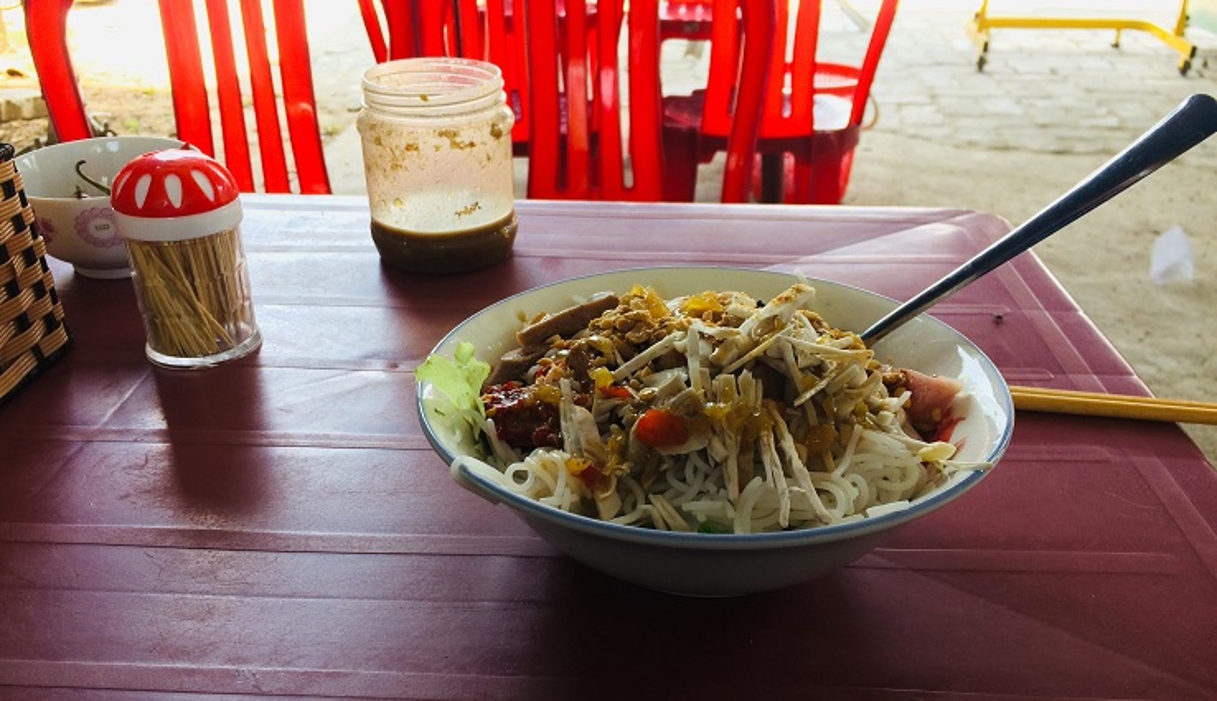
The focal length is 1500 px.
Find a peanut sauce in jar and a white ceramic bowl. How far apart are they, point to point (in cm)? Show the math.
Peanut sauce in jar: at (437, 164), depth ≈ 75.9 cm
White ceramic bowl: at (734, 550), depth ≈ 46.8 cm
Offset across the image ≈ 20.1 cm
Depth offset = 75.9 - 46.8 = 29.1 cm
Total distance = sqrt(offset across the image^2 + depth offset^2) = sqrt(20.1^2 + 29.1^2) = 35.4 cm
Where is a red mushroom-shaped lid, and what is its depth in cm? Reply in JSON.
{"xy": [175, 195], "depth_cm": 63.7}
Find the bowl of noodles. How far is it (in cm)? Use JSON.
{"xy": [713, 421], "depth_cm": 51.7}
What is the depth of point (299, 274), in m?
0.758
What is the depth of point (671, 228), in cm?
82.0
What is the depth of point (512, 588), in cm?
52.5
